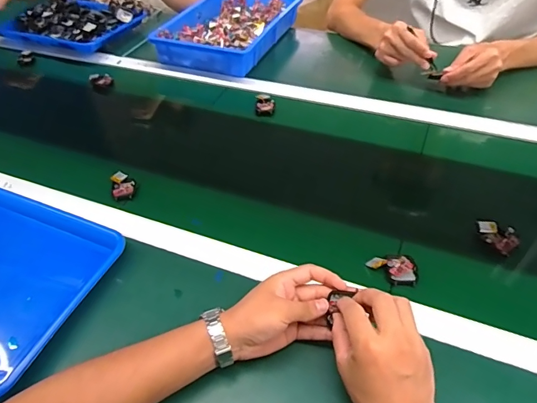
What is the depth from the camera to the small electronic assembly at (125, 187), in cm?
66.4
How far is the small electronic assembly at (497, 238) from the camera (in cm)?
55.3
